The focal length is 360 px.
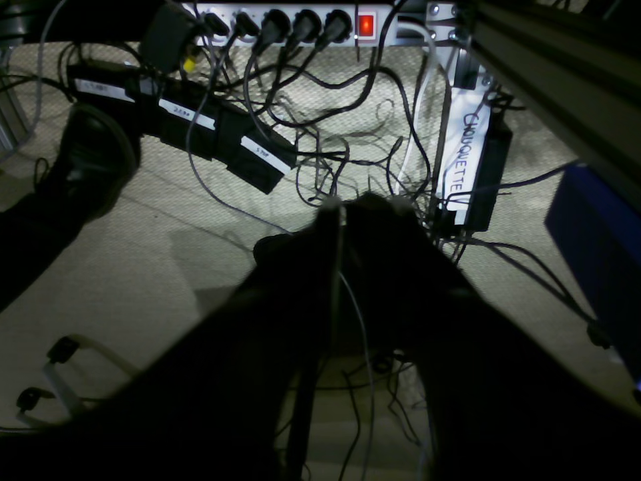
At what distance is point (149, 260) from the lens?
0.937m

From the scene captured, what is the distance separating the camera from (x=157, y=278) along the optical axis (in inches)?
38.17

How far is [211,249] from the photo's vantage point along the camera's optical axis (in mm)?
888

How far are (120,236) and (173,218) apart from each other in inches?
5.96

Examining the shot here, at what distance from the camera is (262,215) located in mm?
805

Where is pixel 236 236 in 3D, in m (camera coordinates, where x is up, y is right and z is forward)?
(0.010, -0.187, 0.853)

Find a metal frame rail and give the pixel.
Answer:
[633,99]

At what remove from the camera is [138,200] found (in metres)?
0.841

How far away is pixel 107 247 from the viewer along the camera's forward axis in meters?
0.934

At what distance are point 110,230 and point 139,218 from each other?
9.0cm

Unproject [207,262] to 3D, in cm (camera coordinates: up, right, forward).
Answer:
(-5.2, -26.7, 91.2)

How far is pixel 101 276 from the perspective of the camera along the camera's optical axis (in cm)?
99.1

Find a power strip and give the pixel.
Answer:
(292, 25)

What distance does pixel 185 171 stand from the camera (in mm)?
781
